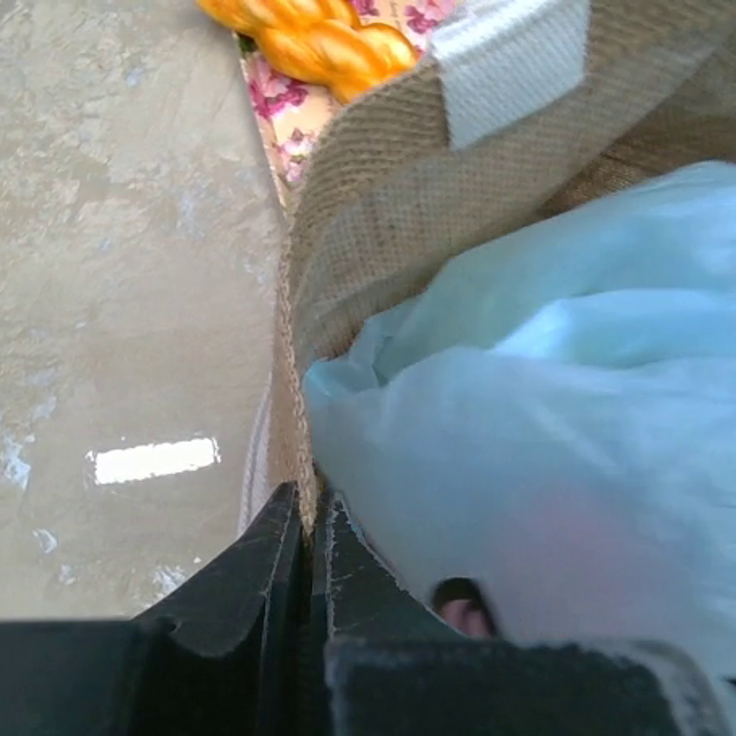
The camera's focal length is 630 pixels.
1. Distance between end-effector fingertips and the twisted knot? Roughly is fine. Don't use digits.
three hundred thirty-two millimetres
